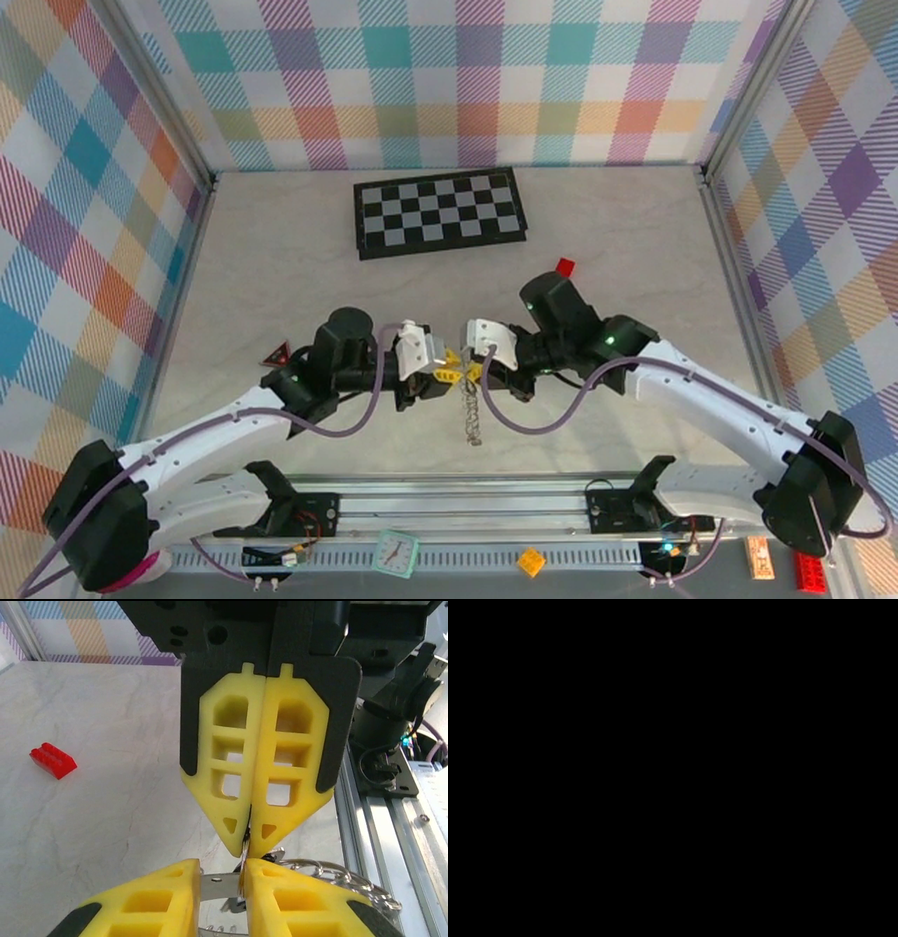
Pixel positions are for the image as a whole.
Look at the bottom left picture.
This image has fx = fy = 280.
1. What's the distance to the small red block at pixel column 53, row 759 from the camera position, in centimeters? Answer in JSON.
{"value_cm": 38.4}
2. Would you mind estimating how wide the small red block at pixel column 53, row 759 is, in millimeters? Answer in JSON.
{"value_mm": 34}
